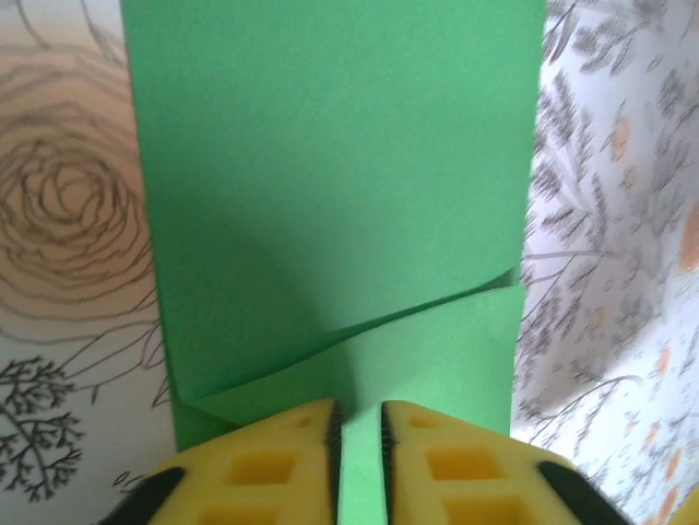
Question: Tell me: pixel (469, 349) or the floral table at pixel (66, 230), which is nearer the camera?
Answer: The floral table at pixel (66, 230) is nearer.

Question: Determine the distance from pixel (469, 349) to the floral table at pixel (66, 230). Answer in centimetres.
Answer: That's roughly 9.8 centimetres.

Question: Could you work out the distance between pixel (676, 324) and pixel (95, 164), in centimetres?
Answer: Estimated: 26.9 centimetres.

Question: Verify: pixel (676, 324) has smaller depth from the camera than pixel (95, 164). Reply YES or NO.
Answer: NO.

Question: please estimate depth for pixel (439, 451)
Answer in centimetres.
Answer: Around 6.9 centimetres.

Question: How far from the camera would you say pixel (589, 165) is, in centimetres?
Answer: 13.9 centimetres.

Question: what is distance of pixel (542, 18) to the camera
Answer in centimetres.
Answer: Somewhere near 11.0 centimetres.

